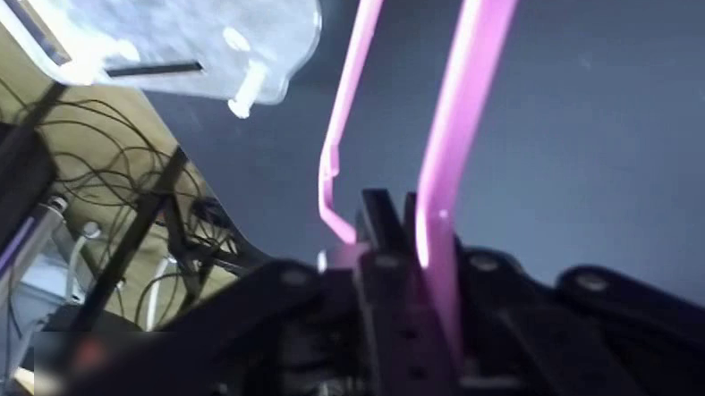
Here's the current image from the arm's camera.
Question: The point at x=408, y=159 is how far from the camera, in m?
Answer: 0.518 metres

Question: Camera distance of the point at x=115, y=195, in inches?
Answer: 88.4 inches

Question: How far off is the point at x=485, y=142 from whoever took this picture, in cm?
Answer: 48.0 centimetres

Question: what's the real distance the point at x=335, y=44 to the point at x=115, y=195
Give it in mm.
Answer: 1984 millimetres

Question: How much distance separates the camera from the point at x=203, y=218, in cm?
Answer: 214.1 centimetres

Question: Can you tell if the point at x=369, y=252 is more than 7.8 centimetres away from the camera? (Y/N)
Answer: Y

